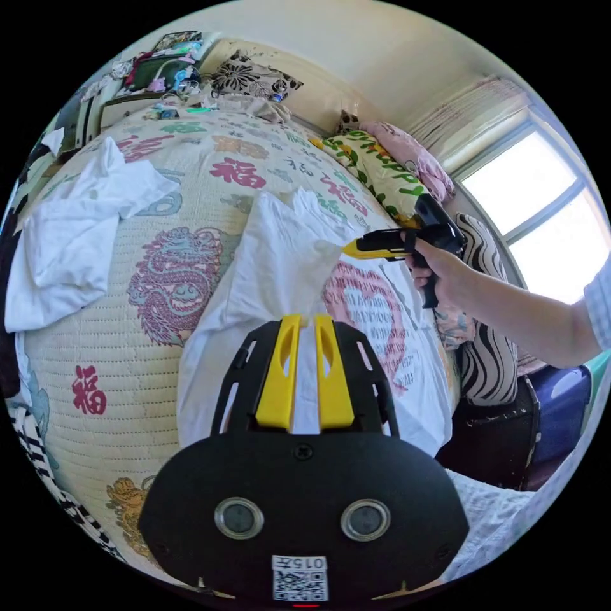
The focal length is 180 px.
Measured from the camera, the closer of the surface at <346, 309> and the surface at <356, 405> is the surface at <356, 405>.
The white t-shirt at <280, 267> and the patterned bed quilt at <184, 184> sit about 23.3 centimeters from each other.
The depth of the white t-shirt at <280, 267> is 23.5 centimeters.
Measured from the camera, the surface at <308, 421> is 18.1 centimeters away.
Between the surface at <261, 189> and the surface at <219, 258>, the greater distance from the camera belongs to the surface at <261, 189>.
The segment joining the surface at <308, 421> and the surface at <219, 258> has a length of 22.2 centimeters.
